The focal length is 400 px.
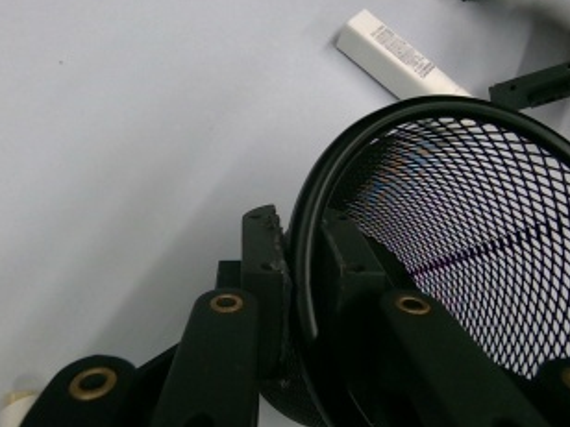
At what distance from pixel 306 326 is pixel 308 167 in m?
0.134

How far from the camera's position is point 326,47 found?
0.788 ft

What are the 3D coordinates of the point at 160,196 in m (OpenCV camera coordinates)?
(-0.059, -0.008, 0.185)

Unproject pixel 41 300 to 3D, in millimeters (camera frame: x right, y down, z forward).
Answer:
(-100, 36, 158)

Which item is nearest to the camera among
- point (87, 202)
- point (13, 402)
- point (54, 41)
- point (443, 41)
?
point (13, 402)

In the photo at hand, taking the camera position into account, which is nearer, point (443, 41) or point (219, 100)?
point (219, 100)

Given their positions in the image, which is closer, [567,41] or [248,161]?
[248,161]

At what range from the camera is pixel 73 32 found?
0.669 feet

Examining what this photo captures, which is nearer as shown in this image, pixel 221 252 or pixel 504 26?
pixel 221 252

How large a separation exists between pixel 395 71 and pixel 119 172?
15.5 cm

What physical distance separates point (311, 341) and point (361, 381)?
1.2cm

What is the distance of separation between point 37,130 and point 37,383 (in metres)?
0.113

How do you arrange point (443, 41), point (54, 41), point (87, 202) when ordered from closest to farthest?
point (87, 202) < point (54, 41) < point (443, 41)

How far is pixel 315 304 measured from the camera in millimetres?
87

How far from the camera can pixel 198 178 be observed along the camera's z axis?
0.632 feet

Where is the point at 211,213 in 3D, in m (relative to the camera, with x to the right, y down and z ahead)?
(-0.035, 0.000, 0.188)

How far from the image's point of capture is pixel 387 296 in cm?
7.6

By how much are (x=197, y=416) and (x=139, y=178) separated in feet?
0.505

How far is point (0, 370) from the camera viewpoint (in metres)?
0.146

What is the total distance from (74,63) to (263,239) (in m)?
0.168

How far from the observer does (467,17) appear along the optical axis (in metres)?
0.278

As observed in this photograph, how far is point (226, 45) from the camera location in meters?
0.224

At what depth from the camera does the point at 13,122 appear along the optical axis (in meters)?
0.180
